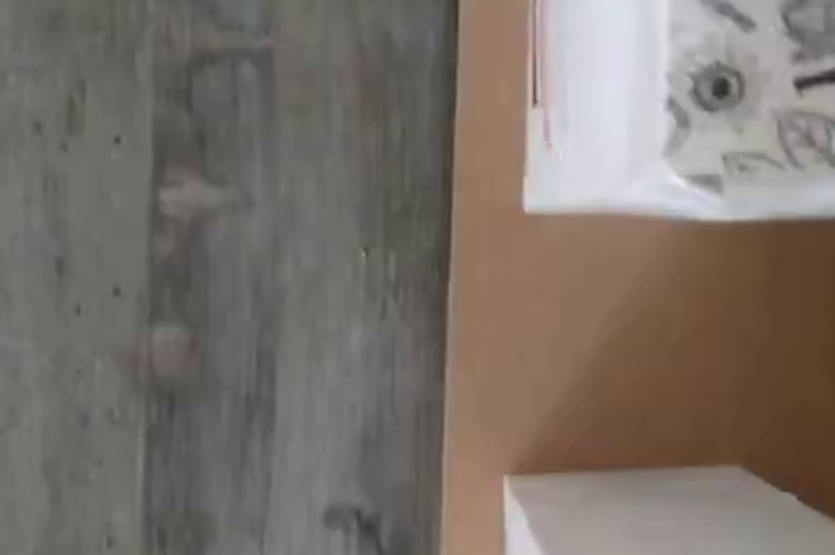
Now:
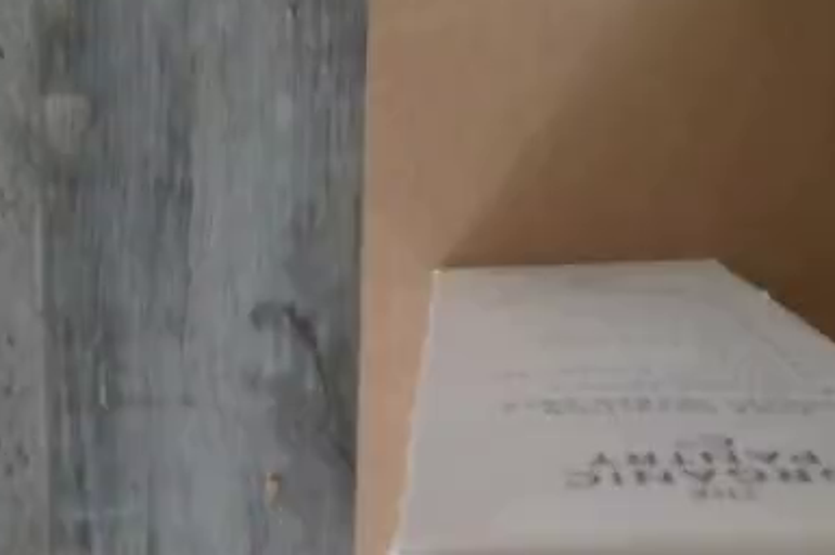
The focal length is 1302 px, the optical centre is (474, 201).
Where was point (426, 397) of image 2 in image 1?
out of view
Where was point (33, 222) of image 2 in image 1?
[137, 436]
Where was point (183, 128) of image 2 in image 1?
[269, 353]
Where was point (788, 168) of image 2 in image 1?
[795, 390]
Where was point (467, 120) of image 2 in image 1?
[531, 350]
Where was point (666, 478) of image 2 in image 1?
out of view
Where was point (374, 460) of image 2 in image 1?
out of view
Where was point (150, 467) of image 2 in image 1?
out of view
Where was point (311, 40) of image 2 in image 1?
[380, 277]
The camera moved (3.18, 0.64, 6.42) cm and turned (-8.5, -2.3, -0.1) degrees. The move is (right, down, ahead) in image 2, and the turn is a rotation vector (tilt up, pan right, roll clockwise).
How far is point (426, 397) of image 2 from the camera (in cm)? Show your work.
Match in image 1: out of view, so can't triangulate
Depth ≈ 17.3 cm
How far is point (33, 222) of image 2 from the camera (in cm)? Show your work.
Match in image 1: (137, 436)
Lens distortion: small
Corrected for the turn = (137, 436) rotated by (8.5, 2.3, 0.1) degrees = (197, 239)
Parallax in x = 197 - 33 = 164 px
Pixels from centre = 197 - 474 = -277 px
Depth = (focal length · move right - pixels from centre · move ahead) / parallax = (1302 · 3.18 - (-277) · 6.42) / 164 = (4140.36 - (-1778.34)) / 164 = 5918.7 / 164 = 36.1 cm
